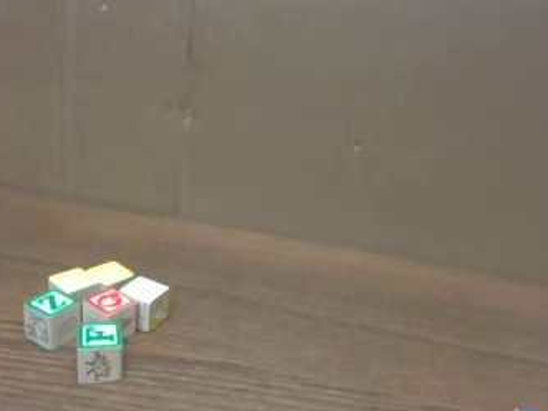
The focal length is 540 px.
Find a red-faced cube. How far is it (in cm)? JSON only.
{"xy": [110, 305], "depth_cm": 40.9}
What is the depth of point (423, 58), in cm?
54.3
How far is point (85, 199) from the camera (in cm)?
67.3
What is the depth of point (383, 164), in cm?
59.1
